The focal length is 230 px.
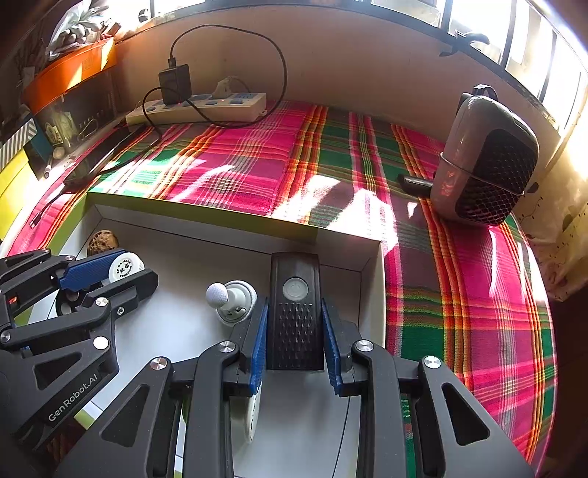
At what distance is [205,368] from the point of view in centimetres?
6.5

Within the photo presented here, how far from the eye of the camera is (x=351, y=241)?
125 mm

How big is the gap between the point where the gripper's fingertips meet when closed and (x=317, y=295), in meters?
0.02

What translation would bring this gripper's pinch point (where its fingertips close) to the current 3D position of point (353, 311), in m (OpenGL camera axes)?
(0.036, -0.003, -0.002)

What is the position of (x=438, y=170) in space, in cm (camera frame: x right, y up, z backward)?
(13.9, 7.3, -17.5)

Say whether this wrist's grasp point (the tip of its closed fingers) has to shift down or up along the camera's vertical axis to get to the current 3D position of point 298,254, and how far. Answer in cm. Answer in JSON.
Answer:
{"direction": "up", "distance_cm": 3.2}

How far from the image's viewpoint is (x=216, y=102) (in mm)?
275

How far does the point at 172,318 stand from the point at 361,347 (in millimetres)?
109

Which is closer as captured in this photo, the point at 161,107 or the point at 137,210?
the point at 137,210

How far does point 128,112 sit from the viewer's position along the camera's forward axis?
0.37 m

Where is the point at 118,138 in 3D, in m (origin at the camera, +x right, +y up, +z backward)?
(-0.269, 0.167, -0.243)

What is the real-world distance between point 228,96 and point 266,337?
0.35 meters

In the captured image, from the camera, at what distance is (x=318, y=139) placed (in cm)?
26.1

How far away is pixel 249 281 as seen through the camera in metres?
0.14

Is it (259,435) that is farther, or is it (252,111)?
(252,111)

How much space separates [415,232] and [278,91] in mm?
339

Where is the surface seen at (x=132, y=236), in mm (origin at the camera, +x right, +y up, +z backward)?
(-130, 9, -152)

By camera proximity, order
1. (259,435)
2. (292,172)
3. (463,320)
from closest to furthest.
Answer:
1. (259,435)
2. (463,320)
3. (292,172)

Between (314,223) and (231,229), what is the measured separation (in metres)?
0.07

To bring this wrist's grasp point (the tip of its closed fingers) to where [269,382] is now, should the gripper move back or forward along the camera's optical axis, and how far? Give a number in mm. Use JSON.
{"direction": "back", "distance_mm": 25}

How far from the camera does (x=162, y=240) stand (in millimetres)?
151

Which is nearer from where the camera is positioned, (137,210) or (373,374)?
(373,374)

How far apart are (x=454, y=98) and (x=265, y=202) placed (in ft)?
1.29

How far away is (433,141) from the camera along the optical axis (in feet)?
1.05

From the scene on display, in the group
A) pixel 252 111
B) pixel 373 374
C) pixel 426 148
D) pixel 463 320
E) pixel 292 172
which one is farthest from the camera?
pixel 426 148

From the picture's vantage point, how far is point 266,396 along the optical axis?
0.10 meters

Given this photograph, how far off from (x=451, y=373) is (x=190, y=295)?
0.14 metres
